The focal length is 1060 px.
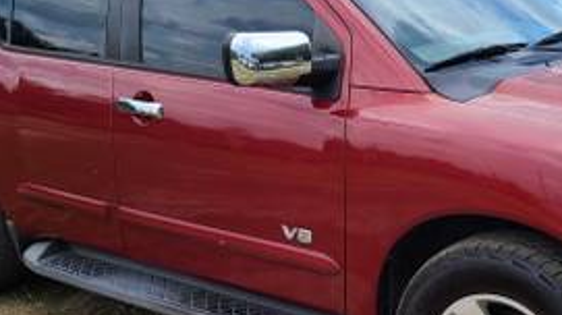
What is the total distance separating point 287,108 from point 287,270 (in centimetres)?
56

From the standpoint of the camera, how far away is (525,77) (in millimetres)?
3286

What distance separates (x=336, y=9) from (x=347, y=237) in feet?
2.47

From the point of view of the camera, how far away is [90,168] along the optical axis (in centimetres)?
432

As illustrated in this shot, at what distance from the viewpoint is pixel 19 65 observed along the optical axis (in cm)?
459

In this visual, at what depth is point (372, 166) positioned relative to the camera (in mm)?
3289

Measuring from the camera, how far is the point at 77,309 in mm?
4997

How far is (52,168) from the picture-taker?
452cm

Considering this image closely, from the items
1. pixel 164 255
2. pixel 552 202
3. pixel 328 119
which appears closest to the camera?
pixel 552 202

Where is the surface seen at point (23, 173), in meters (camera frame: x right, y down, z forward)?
(-1.09, 0.07, 4.68)

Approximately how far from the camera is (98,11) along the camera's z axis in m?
4.31

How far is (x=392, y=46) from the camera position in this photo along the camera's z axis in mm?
3393

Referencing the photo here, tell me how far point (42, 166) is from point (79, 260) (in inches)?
16.8

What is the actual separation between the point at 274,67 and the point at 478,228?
0.80 metres

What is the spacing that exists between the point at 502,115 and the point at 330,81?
639 millimetres

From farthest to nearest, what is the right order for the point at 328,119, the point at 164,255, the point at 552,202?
the point at 164,255 > the point at 328,119 > the point at 552,202

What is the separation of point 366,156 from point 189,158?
2.66ft

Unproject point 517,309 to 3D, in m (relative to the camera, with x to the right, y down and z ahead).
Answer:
(0.68, 0.44, 3.02)

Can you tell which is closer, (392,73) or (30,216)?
(392,73)

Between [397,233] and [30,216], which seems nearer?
[397,233]

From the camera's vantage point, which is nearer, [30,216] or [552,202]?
[552,202]

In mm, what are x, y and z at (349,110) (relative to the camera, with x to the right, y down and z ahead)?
(218, -149, 3379)

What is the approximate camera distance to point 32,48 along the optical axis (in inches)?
181
